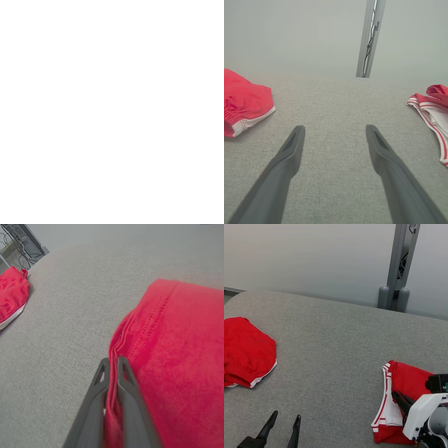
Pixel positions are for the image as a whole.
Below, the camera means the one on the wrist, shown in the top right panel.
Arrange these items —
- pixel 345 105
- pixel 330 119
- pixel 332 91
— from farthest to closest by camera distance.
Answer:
1. pixel 332 91
2. pixel 345 105
3. pixel 330 119

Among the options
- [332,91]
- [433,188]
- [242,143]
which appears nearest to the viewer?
[433,188]

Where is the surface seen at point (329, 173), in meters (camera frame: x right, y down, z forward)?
(-0.008, 0.075, 0.184)

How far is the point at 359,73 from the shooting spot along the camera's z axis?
0.781 meters

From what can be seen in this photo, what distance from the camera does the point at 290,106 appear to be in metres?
0.290

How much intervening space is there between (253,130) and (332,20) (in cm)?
60.2

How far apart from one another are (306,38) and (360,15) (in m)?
0.250

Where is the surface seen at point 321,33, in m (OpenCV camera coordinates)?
(-0.064, -0.344, 0.685)

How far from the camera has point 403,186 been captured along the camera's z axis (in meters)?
0.061

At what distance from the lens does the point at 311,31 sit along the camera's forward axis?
681mm

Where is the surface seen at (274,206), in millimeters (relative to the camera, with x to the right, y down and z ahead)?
(-24, 38, 59)

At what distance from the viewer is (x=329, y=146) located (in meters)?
0.215

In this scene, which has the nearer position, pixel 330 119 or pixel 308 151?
pixel 308 151

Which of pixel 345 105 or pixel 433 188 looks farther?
pixel 345 105

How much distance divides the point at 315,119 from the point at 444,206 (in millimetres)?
207

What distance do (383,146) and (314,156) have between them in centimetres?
13.7

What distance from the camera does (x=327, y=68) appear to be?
2.528 ft

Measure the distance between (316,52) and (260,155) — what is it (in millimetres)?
630

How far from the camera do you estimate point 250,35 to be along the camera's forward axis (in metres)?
0.702

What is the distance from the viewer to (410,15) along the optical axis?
0.637m

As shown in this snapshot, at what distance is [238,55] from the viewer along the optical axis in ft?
2.478

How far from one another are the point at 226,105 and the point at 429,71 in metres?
0.845

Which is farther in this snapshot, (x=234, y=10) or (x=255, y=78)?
(x=234, y=10)
